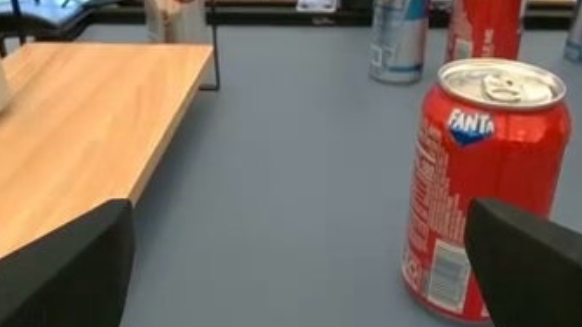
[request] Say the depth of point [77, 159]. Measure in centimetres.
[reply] around 35 centimetres
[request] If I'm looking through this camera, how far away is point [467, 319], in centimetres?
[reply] around 29 centimetres
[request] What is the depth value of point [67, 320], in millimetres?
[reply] around 76 millimetres
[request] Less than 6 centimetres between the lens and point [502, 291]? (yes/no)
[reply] no
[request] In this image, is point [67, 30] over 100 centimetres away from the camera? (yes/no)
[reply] no
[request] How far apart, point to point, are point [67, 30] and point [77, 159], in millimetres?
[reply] around 381 millimetres
